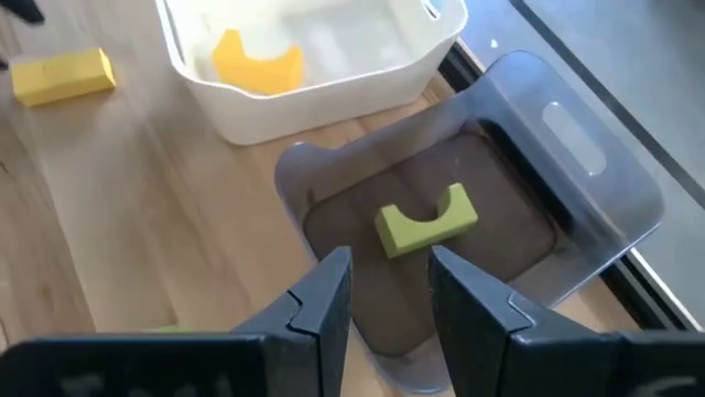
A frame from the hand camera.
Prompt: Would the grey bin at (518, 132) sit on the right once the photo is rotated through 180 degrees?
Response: no

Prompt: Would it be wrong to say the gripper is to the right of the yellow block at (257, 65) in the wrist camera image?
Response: no

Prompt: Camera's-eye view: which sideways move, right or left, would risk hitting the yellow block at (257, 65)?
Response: left

